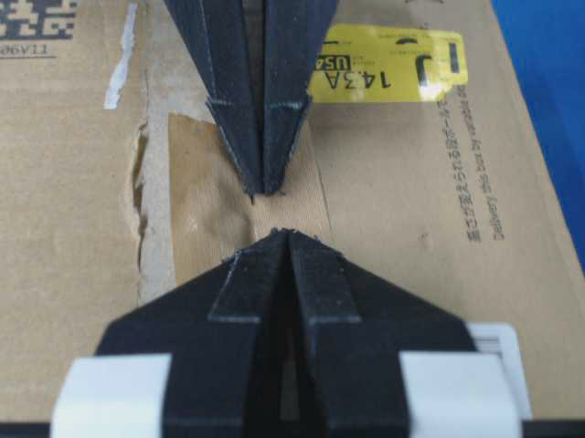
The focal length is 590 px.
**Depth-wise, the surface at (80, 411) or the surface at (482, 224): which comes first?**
The surface at (80, 411) is nearer the lens.

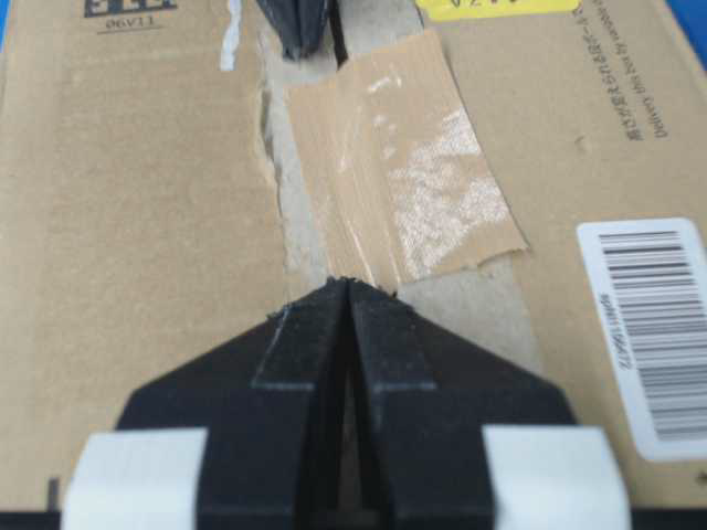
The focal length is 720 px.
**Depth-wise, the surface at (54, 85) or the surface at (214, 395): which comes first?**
The surface at (214, 395) is nearer the lens.

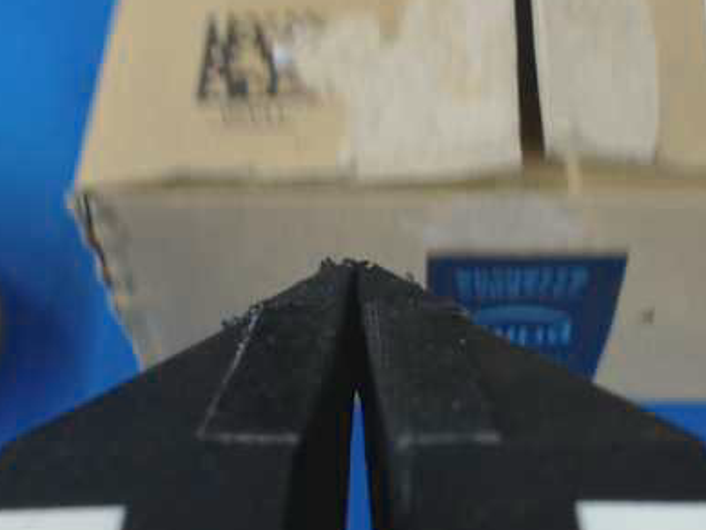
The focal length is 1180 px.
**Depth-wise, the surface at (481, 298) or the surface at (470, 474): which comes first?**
The surface at (470, 474) is nearer the lens.

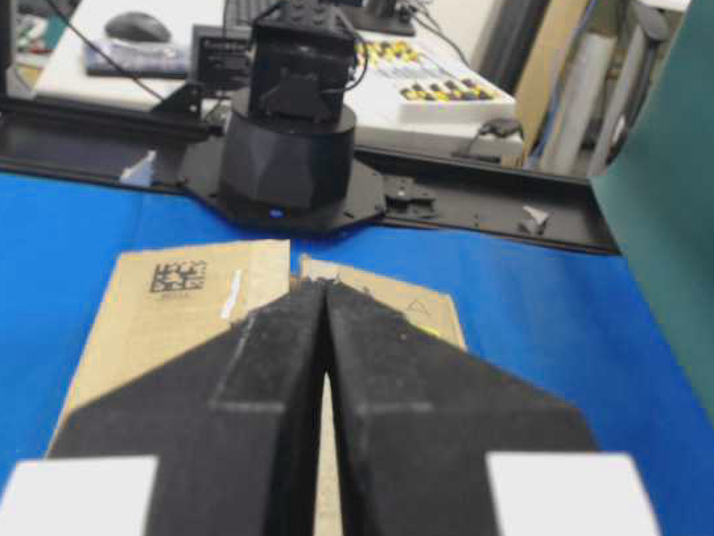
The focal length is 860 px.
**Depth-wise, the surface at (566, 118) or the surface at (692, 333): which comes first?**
The surface at (692, 333) is nearer the lens.

